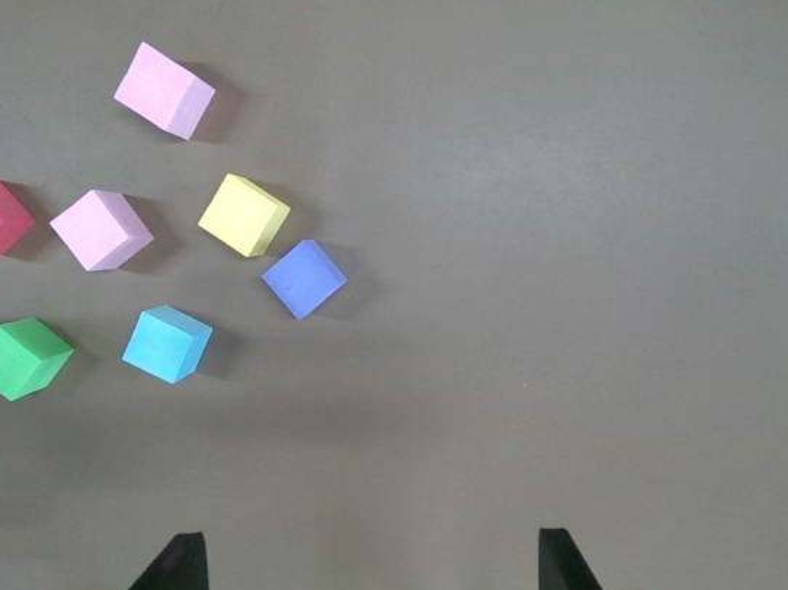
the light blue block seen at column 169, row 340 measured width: 74 mm.
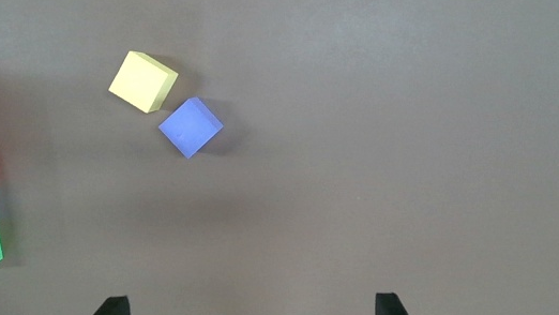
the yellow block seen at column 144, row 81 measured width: 69 mm.
